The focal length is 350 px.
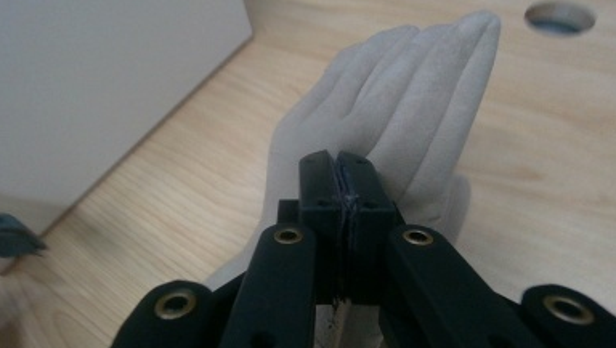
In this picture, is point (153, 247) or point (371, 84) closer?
point (371, 84)

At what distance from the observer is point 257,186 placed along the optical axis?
9.45 inches

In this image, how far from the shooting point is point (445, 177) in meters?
0.125

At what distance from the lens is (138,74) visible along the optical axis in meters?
0.252

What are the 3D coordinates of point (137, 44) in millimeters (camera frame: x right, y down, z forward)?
(-121, -92, 241)

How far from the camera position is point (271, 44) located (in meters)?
0.328

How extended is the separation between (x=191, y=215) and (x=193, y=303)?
0.188 m

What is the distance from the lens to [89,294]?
0.696ft

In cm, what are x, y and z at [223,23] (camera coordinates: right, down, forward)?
(-7.4, -13.2, 29.9)

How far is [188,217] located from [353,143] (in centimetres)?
14.6

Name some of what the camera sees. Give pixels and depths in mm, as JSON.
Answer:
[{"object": "lifted glove", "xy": [406, 111], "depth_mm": 126}]

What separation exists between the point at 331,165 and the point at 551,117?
211 millimetres

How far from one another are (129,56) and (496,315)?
10.41 inches

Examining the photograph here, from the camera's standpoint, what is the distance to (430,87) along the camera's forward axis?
0.405ft

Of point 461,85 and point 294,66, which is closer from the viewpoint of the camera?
point 461,85

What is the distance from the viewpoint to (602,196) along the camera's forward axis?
203 millimetres

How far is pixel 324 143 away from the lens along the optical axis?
0.136 metres

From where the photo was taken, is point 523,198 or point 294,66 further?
point 294,66
